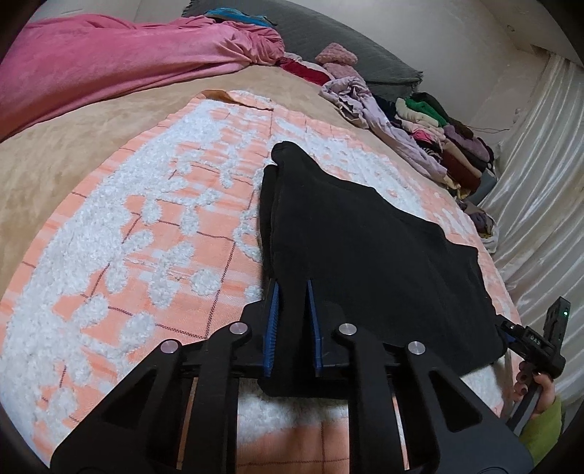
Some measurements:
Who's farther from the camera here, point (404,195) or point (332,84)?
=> point (332,84)
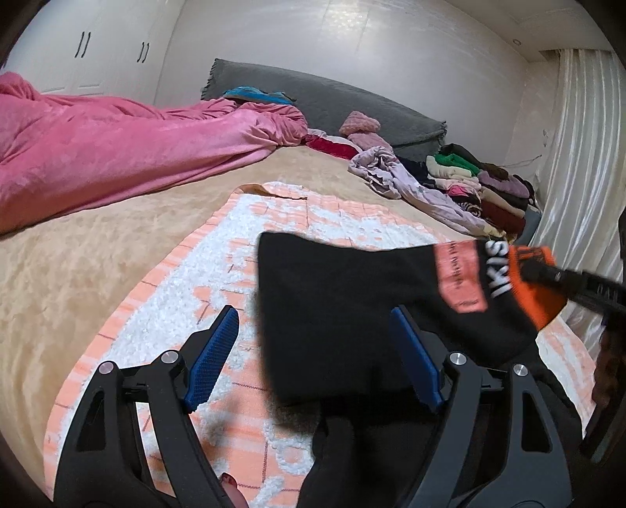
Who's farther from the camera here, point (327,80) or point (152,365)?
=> point (327,80)
